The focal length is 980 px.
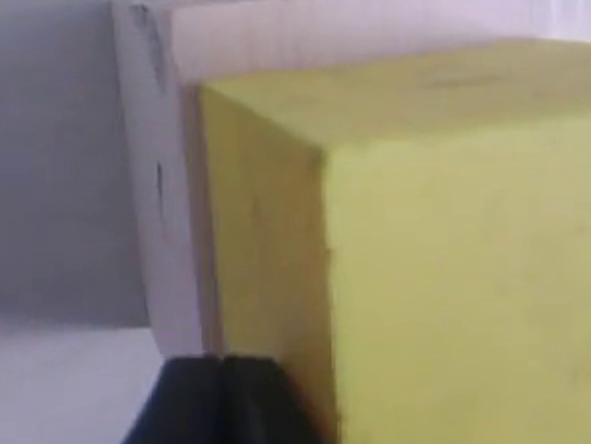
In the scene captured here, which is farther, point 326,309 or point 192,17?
point 192,17

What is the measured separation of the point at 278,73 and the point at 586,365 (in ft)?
0.206

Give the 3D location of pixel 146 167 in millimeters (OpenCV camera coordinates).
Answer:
(-30, -11, 198)

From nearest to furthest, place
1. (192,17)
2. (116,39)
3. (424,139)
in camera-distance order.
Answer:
(424,139), (192,17), (116,39)

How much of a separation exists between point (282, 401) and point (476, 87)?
0.150 feet

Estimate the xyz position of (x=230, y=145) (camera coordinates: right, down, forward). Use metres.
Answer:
(-0.009, -0.010, 0.130)

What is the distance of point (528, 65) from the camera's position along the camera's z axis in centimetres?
13.6

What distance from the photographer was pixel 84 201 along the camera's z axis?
226mm

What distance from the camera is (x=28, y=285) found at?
22.7 centimetres

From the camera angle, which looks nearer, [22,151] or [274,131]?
[274,131]

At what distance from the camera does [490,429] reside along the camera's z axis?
10.6 centimetres

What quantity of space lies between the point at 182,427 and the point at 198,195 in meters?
0.059

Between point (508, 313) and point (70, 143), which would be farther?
point (70, 143)

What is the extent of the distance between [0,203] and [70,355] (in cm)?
4.1

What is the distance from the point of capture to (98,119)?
0.222 metres

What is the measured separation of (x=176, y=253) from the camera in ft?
0.562

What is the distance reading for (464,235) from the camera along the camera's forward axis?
10.0 centimetres

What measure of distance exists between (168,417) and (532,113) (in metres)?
0.049

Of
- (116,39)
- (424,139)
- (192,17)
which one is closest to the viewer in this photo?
(424,139)

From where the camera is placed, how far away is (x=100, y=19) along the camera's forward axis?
0.217 m

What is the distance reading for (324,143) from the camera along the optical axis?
0.097m

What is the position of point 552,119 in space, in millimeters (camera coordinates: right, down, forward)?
(26, -10, 101)
